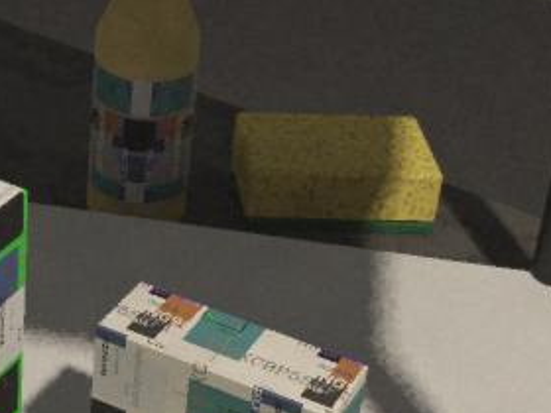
What's the camera depth reading for the spot at x=111, y=299? Round it.
0.60 meters
How far back from the lens is the spot at x=50, y=402? Round it.
0.54 meters
If you stretched a string from the sponge seen at x=333, y=174 straight to the bottle seen at x=144, y=91, how long would it be? Round it.
0.10 meters
Could you tell me how far apart the spot at x=272, y=290 and the spot at x=237, y=199 really are? Round it.
0.10 meters
I want to know how far the spot at x=532, y=354 is from the spot at x=111, y=299. Round it.
0.17 meters
Where along the depth axis is the sponge seen at x=333, y=174, counting from the camera? Round it.
0.68 meters
